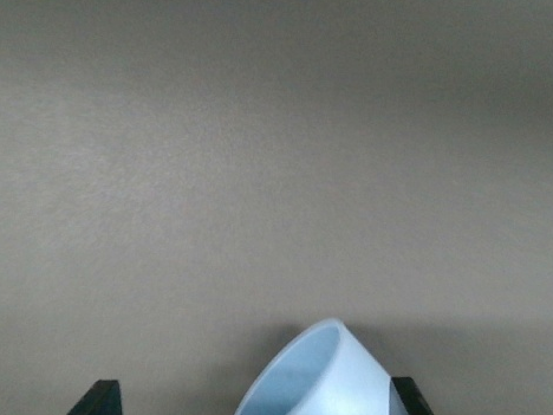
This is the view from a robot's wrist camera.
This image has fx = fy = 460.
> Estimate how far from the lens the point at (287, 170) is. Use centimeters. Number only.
26.6
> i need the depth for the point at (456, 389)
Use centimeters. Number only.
25.5
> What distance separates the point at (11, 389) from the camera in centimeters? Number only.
24.9
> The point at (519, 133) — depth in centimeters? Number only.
27.2
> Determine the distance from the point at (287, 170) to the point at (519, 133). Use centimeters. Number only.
14.0
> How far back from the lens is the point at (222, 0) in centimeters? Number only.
27.5
